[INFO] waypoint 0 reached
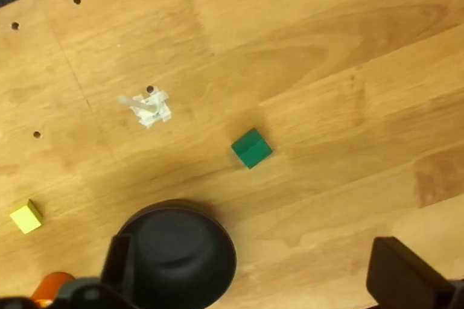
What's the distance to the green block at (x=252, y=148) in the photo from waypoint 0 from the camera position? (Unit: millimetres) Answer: About 553mm
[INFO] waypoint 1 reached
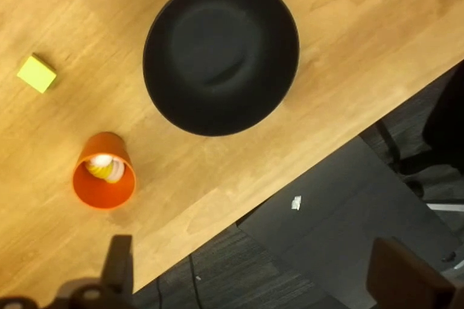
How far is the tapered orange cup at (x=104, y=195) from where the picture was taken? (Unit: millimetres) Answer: About 560mm
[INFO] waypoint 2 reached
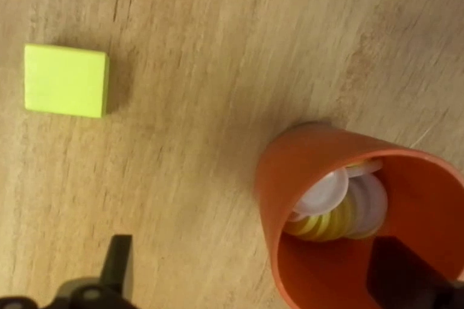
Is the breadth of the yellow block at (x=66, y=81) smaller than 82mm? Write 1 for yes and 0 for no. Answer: 1
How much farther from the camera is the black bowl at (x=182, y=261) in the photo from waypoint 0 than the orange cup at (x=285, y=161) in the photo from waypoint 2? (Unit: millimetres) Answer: 463mm
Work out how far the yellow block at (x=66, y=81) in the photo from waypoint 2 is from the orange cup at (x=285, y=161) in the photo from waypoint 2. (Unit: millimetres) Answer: About 101mm
